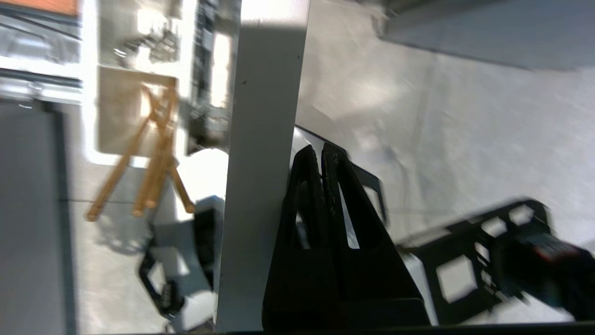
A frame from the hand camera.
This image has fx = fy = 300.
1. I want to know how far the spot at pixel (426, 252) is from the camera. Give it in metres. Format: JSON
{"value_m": 0.403}
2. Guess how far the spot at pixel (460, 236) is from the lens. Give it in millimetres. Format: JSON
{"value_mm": 422}
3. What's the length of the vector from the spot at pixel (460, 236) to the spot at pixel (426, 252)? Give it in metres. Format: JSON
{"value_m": 0.063}
